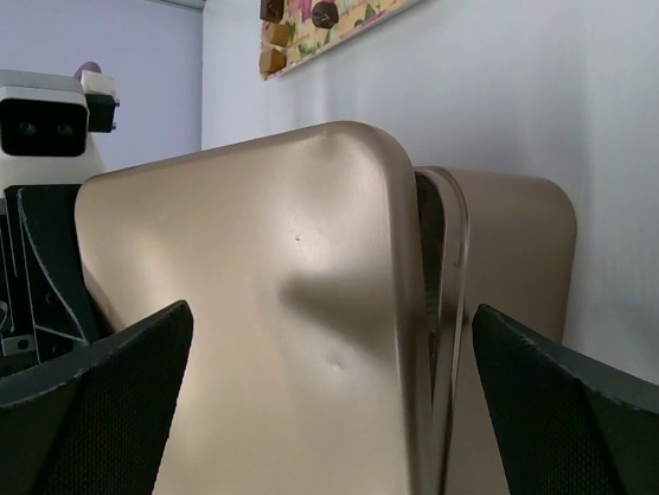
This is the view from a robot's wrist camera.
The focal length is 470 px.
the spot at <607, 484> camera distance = 74 mm.
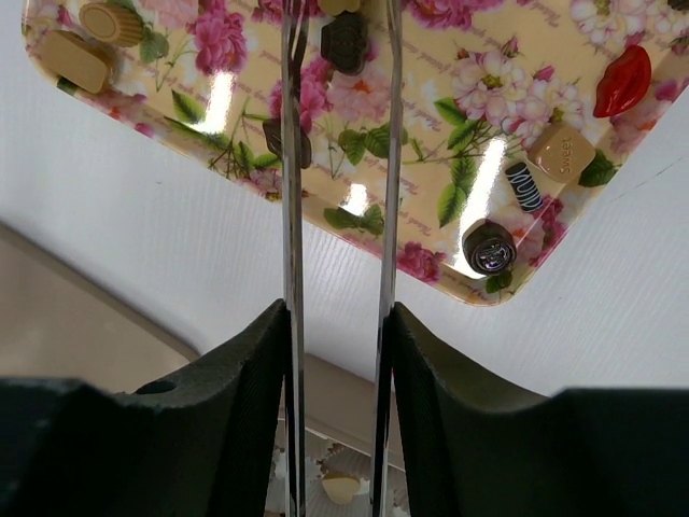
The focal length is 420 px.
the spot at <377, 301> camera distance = 269 mm.
